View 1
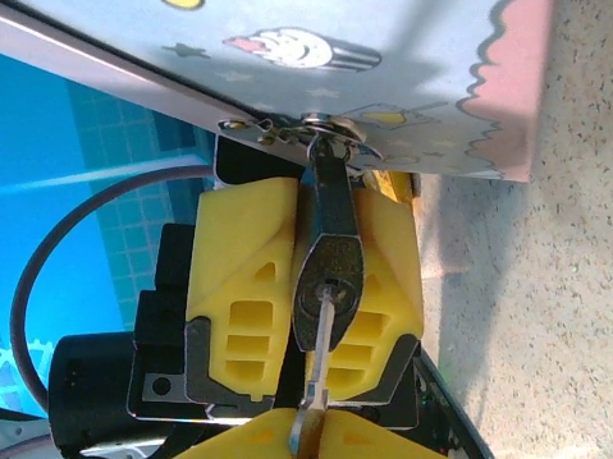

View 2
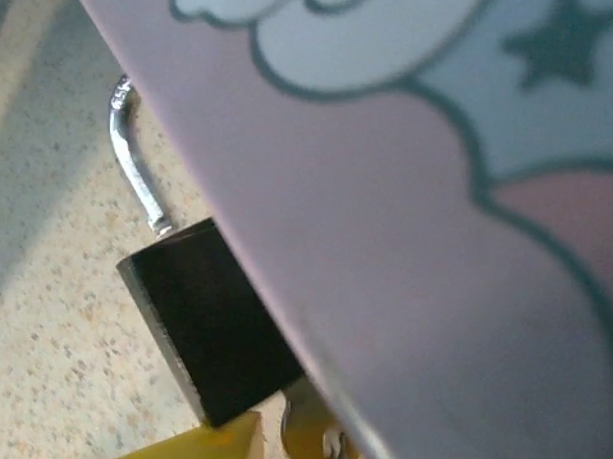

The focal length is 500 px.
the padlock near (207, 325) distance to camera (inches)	2.9
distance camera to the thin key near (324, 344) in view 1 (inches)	3.8
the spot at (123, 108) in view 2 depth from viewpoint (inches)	8.3
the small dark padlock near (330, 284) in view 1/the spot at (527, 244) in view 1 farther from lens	spot at (527, 244) in view 1
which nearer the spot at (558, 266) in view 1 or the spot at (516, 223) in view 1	spot at (558, 266) in view 1
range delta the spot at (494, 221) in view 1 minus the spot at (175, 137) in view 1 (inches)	-17.1
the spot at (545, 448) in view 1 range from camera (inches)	10.0
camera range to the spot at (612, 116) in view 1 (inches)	6.8
